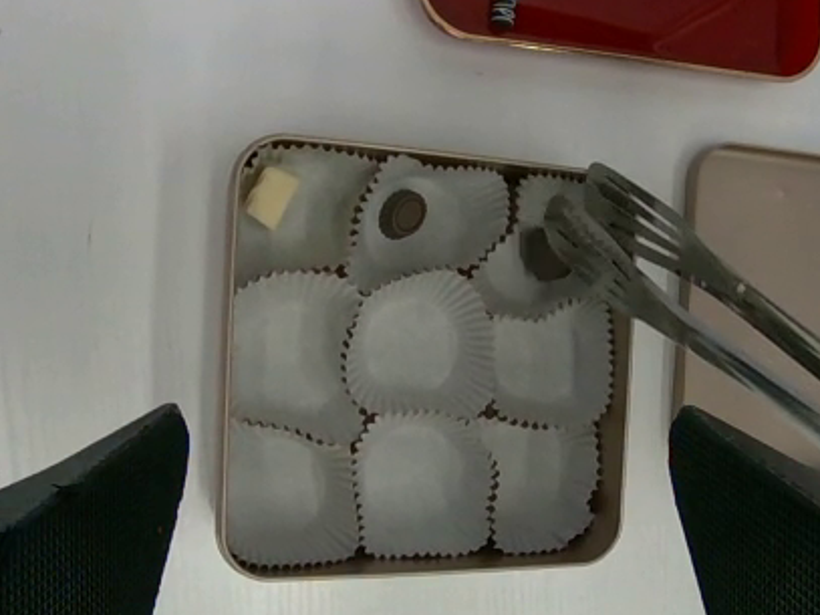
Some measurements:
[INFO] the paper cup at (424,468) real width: 0.063 m
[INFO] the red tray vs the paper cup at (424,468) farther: the red tray
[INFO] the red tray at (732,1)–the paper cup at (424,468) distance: 0.312 m
